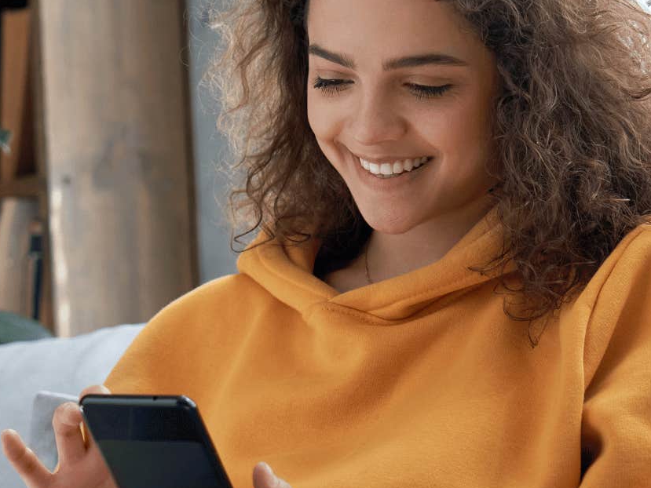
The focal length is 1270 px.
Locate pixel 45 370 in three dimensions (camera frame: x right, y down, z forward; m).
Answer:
(-0.34, 0.15, 1.52)

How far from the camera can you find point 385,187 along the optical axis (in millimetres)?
1097

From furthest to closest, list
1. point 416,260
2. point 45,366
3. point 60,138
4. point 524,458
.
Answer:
point 60,138 > point 45,366 > point 416,260 > point 524,458

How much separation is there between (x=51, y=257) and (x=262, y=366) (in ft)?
3.79

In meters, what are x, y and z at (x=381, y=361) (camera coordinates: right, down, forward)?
(0.05, 0.10, 1.07)

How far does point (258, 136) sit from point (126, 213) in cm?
102

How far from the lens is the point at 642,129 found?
113 cm

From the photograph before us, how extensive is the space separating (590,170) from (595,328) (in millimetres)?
157

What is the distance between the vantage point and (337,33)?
42.6 inches

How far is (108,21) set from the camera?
7.67 feet

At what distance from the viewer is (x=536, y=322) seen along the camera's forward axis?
3.39ft

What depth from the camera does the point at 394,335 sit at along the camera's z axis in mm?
1074

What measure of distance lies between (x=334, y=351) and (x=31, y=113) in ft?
4.86

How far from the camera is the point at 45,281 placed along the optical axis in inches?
88.6

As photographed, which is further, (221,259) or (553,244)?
(221,259)

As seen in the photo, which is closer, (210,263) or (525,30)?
(525,30)

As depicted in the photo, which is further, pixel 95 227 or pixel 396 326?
pixel 95 227

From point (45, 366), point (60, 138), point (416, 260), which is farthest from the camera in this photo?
point (60, 138)

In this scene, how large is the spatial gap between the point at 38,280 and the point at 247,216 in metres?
1.06

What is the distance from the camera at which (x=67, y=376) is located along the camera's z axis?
4.90 ft

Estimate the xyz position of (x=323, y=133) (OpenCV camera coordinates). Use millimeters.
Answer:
(-2, -97, 1125)

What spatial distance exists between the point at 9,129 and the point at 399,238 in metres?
1.32

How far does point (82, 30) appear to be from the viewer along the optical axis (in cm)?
229
